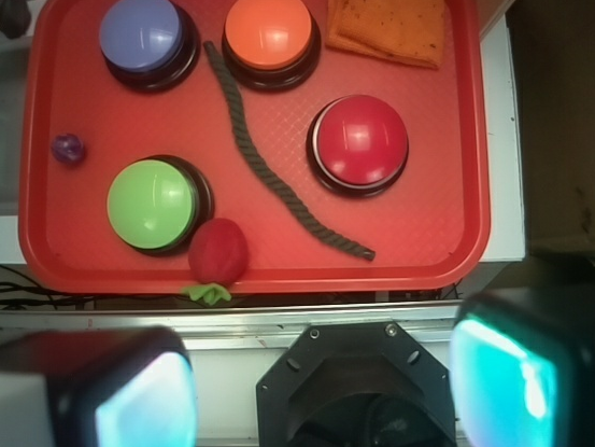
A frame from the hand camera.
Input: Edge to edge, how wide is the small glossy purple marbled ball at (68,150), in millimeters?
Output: Maybe 26 mm.
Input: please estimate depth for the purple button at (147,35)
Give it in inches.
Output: 10.9 in.
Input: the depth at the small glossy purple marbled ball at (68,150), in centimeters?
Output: Depth: 28.4 cm.
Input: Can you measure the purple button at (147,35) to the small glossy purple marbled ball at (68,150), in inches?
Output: Just about 4.6 in.
